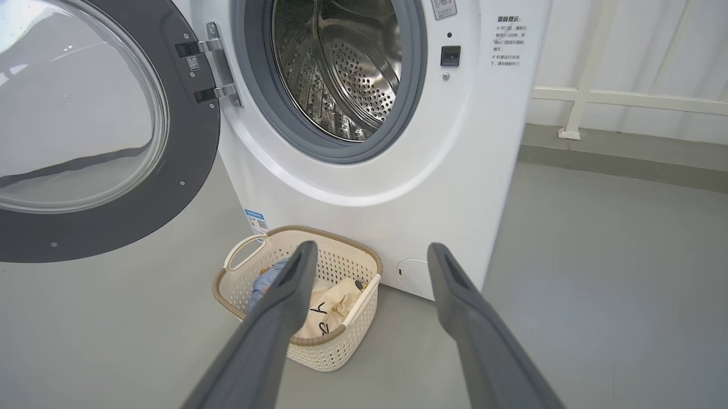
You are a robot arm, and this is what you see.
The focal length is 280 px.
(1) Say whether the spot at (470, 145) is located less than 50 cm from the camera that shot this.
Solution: yes
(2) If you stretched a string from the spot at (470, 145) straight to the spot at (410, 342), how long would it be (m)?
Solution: about 0.356 m
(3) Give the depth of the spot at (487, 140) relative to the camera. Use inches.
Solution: about 13.0 in
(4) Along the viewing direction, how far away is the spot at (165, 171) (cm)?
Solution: about 45.3 cm
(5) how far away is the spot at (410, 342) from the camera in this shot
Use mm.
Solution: about 495 mm
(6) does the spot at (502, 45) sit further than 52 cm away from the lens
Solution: no
